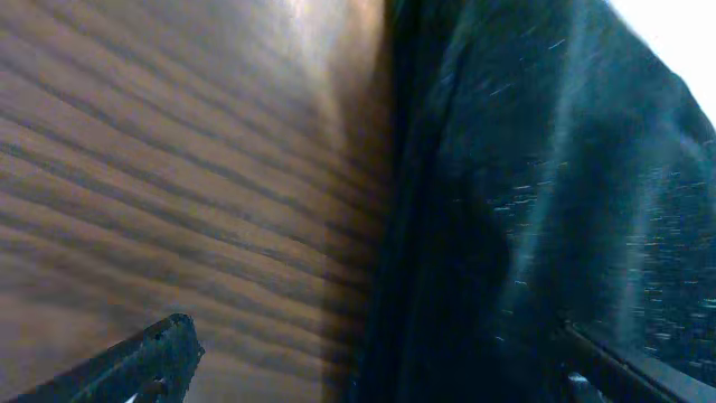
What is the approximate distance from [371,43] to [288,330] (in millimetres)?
117

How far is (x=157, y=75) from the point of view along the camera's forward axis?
0.337 ft

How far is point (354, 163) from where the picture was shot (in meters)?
0.14

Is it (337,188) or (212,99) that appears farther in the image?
(337,188)

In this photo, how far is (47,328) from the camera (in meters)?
0.09

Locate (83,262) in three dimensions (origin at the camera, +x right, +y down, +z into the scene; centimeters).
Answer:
(-7.2, 1.6, 9.4)

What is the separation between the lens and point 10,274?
8.6cm

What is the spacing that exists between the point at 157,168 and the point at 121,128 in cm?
1.4

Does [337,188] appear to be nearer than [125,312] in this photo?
No

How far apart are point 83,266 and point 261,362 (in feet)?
0.20

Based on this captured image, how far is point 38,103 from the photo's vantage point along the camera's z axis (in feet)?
0.29

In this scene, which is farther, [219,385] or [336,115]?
[336,115]

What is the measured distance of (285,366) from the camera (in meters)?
0.13

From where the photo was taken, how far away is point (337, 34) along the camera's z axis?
138 millimetres

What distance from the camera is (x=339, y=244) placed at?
141 mm

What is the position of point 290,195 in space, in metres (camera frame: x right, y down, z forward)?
(-0.025, -0.002, 0.128)

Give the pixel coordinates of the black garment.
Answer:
(537, 202)
